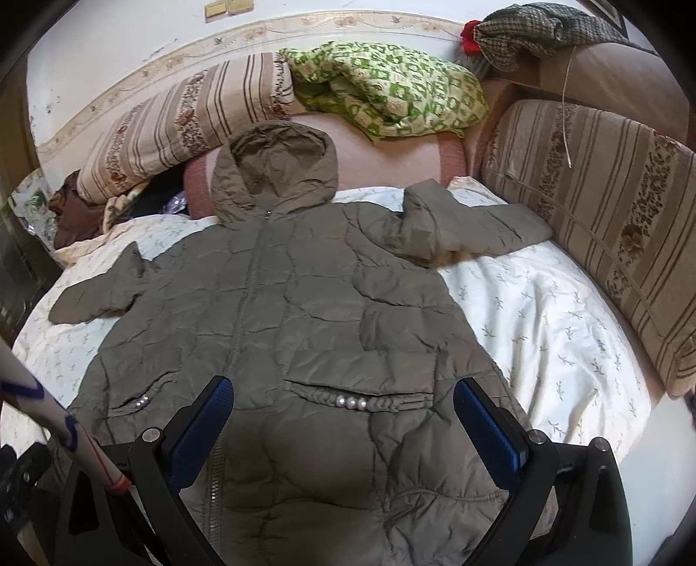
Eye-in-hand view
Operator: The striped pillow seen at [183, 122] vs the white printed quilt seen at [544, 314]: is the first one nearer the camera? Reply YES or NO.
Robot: NO
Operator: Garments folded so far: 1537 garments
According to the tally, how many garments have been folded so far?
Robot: 1537 garments
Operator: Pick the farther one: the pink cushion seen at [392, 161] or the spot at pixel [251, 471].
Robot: the pink cushion seen at [392, 161]
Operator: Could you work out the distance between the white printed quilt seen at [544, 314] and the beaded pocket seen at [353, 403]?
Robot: approx. 28.3cm
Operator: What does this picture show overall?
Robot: A hooded quilted jacket is spread out on a bed with a white printed sheet, with cushions and bundled cloth behind it and two gripper fingers in the foreground.
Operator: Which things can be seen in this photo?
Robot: A quilted jacket, a white printed sheet, striped cushions, a green patterned cloth bundle, a dark checked cloth and gripper fingers.
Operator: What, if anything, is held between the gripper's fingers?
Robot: Nothing; the fingers are open
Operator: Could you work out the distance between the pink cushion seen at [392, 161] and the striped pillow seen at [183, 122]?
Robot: approx. 56.1cm
